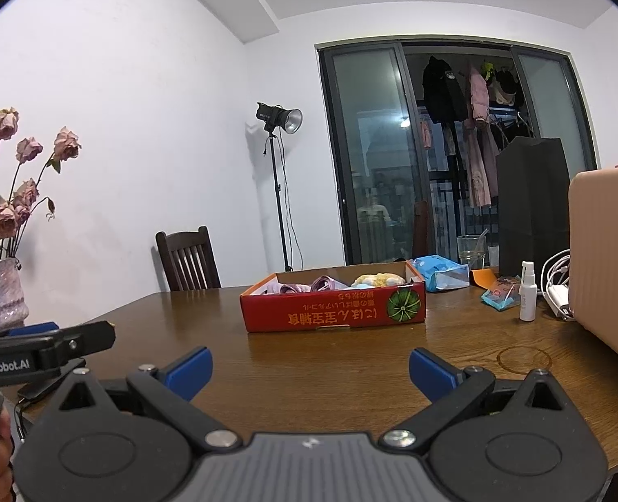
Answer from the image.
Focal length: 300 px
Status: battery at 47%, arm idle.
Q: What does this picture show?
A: A gripper faces a wooden table with a red box, a white bottle and other items on it, with a chair, a lamp on a stand and hanging clothes in the background.
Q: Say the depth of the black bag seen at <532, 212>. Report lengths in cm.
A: 47.4cm
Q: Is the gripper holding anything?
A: No, the gripper is open and empty.
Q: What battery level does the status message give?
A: 47%
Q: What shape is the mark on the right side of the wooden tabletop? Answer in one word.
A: Ring
